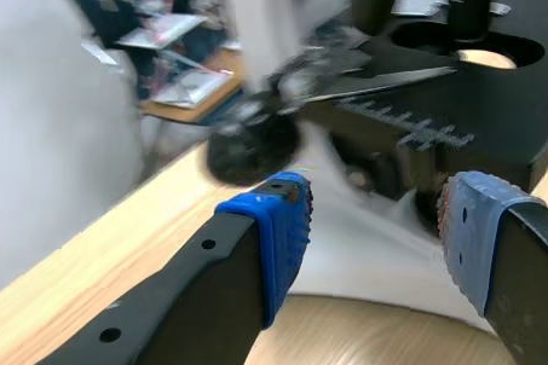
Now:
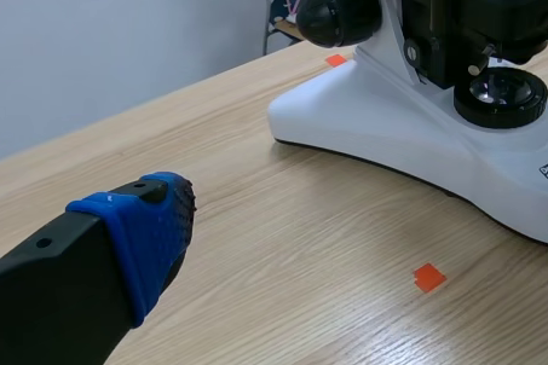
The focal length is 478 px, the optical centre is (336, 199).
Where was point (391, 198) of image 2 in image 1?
[369, 335]
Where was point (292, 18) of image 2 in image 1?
[159, 99]
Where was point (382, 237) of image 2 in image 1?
out of view
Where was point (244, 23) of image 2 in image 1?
[106, 112]
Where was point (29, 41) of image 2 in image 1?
out of view
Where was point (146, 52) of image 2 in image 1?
out of view
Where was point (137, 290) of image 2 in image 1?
on the gripper
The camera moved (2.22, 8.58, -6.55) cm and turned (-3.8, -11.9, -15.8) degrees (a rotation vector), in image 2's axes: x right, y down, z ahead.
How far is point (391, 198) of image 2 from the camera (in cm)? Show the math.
In image 1: (369, 335)
Lens distortion: small
With the camera's turn undone = (369, 335) rotated by (3.8, 11.9, 15.8) degrees = (434, 323)
Shift in y = 323 - 198 = 125 px
Pixels from centre = 323 - 199 = 124 px
Depth = (focal length × move down - pixels from centre × move ahead) / shift = (478 × 8.58 - 124 × (-6.55)) / 125 = (4101.24 - (-812.2)) / 125 = 4913.44 / 125 = 39.3 cm
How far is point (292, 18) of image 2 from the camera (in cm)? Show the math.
In image 1: (159, 99)
Lens distortion: small
With the camera's turn undone = (159, 99) rotated by (3.8, 11.9, 15.8) degrees = (298, 41)
Shift in y = 41 - 18 = 23 px
Pixels from centre = 41 - 199 = -158 px
Depth = (focal length × move down - pixels from centre × move ahead) / shift = (478 × 8.58 - (-158) × (-6.55)) / 23 = (4101.24 - 1034.9) / 23 = 3066.34 / 23 = 133.3 cm
